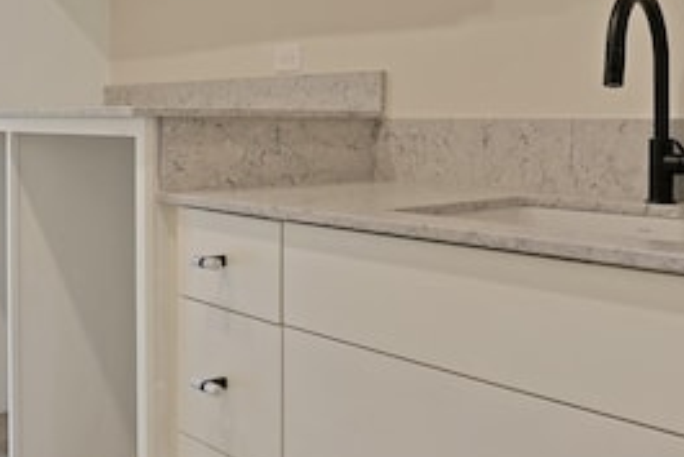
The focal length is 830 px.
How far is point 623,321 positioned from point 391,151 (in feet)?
3.74

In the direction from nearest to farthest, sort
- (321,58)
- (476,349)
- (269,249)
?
(476,349), (269,249), (321,58)

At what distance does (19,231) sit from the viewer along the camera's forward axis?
7.14 ft

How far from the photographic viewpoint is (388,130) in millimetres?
2052

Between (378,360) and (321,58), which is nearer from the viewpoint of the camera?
(378,360)

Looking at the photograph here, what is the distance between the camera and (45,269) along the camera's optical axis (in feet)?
7.33

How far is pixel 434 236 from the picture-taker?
116 centimetres

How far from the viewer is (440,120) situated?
193 centimetres

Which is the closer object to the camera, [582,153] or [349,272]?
[349,272]

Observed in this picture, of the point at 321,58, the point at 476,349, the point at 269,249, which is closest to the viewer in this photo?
the point at 476,349

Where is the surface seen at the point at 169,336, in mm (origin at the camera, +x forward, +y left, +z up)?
(1718, 344, -211)

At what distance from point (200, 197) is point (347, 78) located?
70 centimetres

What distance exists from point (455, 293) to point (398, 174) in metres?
0.90

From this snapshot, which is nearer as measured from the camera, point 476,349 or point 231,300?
point 476,349

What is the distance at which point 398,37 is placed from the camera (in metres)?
2.02

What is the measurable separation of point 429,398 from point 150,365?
2.35 ft

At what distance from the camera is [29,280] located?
2.21m

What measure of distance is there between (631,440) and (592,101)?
86 cm

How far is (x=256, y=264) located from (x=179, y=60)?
1511 mm

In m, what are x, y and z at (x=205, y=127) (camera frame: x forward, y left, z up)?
(1.69, 0.28, 0.21)

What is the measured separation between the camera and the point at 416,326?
47.6 inches

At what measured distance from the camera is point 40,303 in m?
2.24

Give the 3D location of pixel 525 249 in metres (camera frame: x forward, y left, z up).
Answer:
(1.05, -0.23, -0.02)
